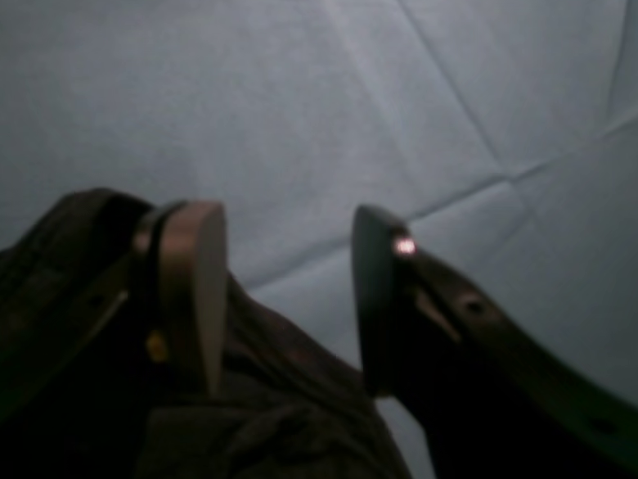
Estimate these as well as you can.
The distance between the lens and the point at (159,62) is 28.5 centimeters.
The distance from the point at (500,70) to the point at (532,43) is 4.4 centimeters.
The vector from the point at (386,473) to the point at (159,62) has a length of 27.4 centimeters.
